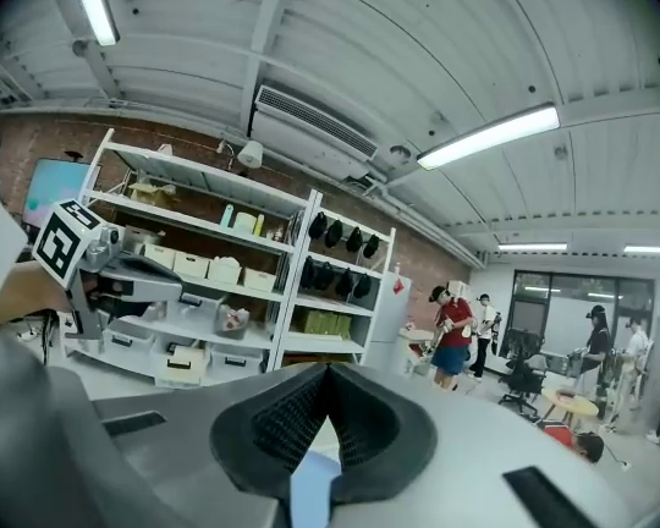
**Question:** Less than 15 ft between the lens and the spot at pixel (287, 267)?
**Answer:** yes

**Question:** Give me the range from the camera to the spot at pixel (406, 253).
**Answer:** 10.6 ft

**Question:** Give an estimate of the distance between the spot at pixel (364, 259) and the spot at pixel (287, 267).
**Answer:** 3.9 ft

